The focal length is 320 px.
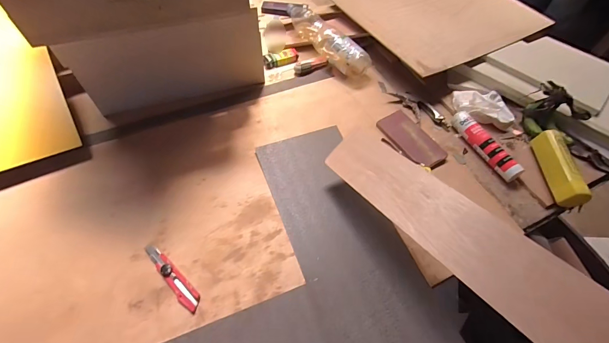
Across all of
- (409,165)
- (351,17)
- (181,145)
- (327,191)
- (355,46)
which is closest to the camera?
(409,165)

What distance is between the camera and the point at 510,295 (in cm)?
45.2

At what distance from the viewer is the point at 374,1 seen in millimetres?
1102

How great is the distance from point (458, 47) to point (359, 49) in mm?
333

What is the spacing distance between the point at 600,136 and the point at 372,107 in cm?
61.1

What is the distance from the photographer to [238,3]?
714 mm

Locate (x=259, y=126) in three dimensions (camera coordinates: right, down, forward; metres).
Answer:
(-0.124, -0.125, 0.871)

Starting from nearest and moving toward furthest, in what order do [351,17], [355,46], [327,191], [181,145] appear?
[327,191] < [181,145] < [355,46] < [351,17]

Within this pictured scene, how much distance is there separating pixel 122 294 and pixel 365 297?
48.1 cm

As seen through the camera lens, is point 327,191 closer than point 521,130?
Yes

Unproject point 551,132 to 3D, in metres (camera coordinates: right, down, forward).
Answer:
(0.633, -0.100, 0.793)

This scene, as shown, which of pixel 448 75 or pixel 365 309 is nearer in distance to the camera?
pixel 365 309

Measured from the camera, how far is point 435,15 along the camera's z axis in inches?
42.00

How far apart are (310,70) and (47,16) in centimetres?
63.9

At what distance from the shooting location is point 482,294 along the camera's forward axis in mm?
467

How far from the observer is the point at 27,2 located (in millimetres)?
608

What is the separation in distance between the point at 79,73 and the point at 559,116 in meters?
1.25

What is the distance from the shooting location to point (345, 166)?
69.1 centimetres

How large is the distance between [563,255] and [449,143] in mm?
912

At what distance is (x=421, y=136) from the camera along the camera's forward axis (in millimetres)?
842

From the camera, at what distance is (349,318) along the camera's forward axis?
611 mm

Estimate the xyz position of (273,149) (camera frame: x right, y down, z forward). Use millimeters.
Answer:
(-80, -58, 818)

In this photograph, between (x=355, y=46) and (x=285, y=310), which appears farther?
(x=355, y=46)
